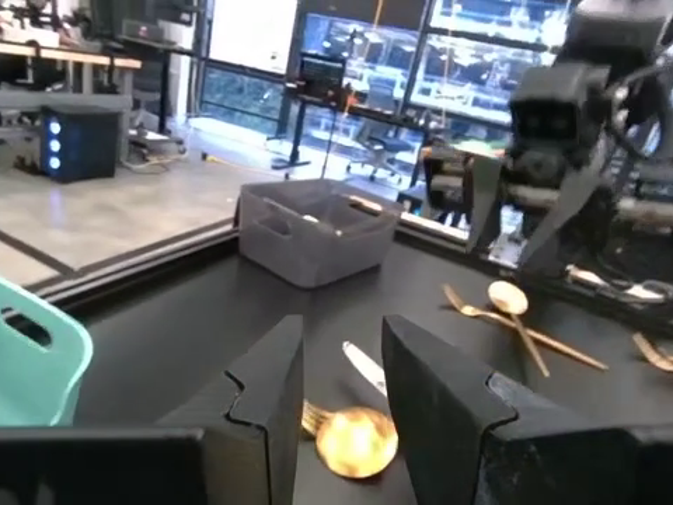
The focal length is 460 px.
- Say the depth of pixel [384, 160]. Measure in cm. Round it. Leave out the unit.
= 442
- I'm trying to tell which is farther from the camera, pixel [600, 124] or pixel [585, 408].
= pixel [585, 408]
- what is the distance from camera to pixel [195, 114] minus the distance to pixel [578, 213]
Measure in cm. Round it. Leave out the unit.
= 461
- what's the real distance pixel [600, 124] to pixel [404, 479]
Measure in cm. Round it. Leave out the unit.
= 27
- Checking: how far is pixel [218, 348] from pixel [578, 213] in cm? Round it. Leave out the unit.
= 28
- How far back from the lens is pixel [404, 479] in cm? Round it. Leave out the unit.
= 29
